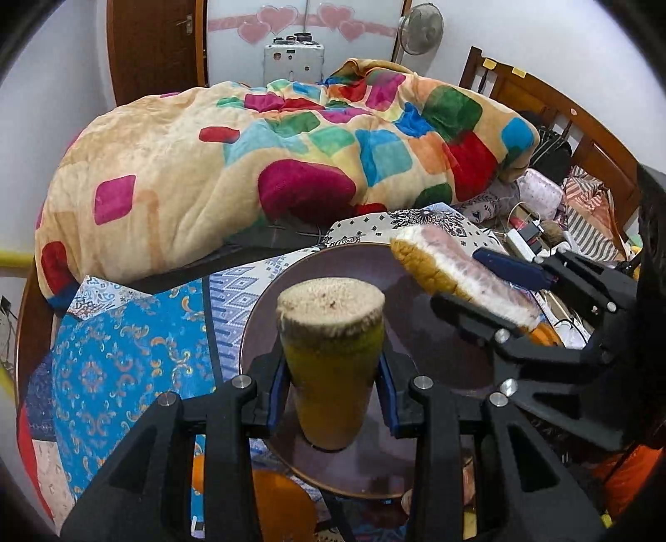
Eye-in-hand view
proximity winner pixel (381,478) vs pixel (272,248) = Pixel (381,478).
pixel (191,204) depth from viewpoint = 33.0 cm.
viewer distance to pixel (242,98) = 60.8 cm.
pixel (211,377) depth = 15.8 cm.
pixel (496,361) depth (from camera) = 9.1 cm.
